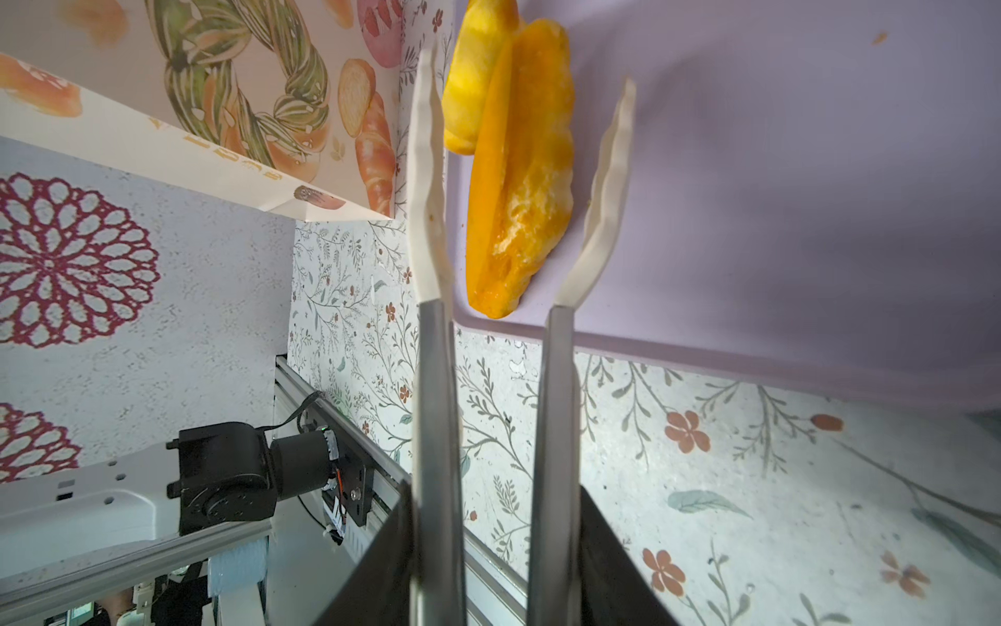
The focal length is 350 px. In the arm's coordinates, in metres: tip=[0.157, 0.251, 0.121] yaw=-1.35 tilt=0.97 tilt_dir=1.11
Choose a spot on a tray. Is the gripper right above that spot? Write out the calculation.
Tray: at (804, 266)
Going straight down, the gripper lands at: (660, 430)
Gap right in the image ≈ 0.055 m
Gap up in the image ≈ 0.066 m
Image right, in the arm's axes = (cos(yaw), sin(yaw)) = (cos(-1.35), sin(-1.35)) = (0.219, -0.976)
Image up, in the arm's axes = (-sin(yaw), cos(yaw)) = (0.976, 0.219)
Move = gap right × image right + gap up × image up = 0.055 × (0.219, -0.976) + 0.066 × (0.976, 0.219) = (0.076, -0.039) m
New position = tip + move = (0.157, 0.251) + (0.076, -0.039) = (0.233, 0.212) m
Distance to move = √(0.076² + (-0.039)²) = 0.085 m
Lined up (within 0.02 m)? 0.085 ≥ 0.02, so no
